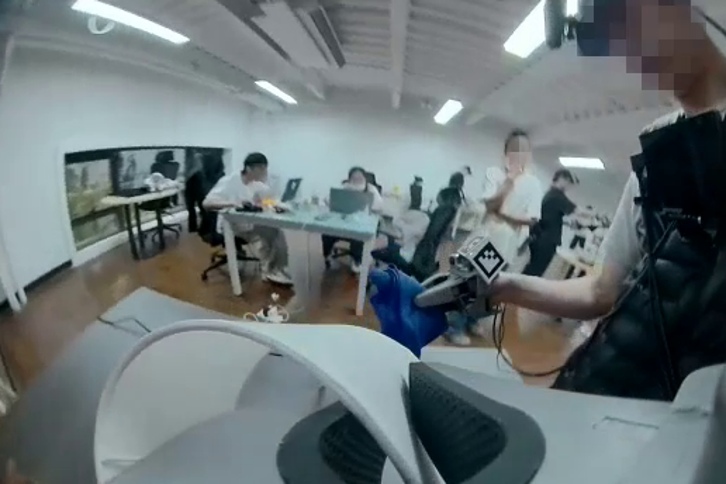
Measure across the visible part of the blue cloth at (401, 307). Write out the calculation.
Real span ~ 17.8 cm
Edges: (370, 272), (431, 340)
Span in the image = sqrt((431 - 370)**2 + (340 - 272)**2) = 91 px
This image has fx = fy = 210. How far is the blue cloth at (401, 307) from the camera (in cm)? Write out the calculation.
Depth = focal length * real span / span in the image = 210 * 17.8 / 91 = 41.1 cm
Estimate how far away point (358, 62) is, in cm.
275.5
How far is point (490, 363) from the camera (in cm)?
50.4
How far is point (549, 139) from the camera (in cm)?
352.9
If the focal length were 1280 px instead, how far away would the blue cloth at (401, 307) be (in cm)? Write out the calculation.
Depth = focal length * real span / span in the image = 1280 * 17.8 / 91 = 250.4 cm
